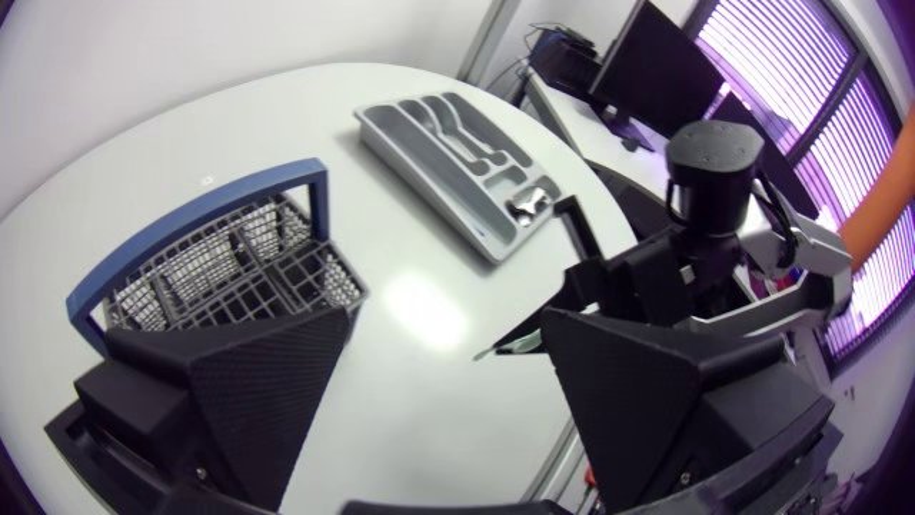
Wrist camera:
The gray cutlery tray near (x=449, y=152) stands 0.057 meters high.
